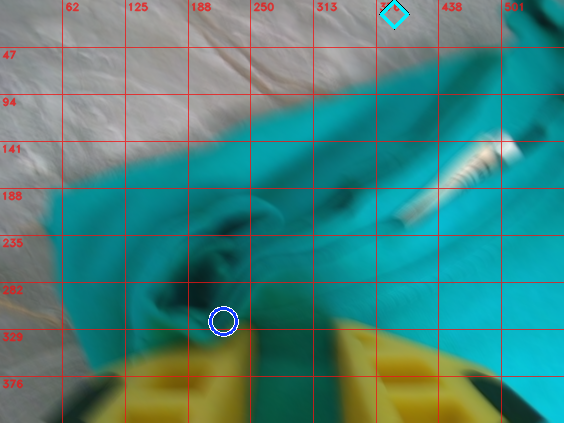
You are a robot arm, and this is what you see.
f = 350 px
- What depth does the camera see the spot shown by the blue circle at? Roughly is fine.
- 8 cm
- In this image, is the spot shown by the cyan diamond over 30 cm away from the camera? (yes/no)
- no
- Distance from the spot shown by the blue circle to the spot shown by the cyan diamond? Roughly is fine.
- 14 cm
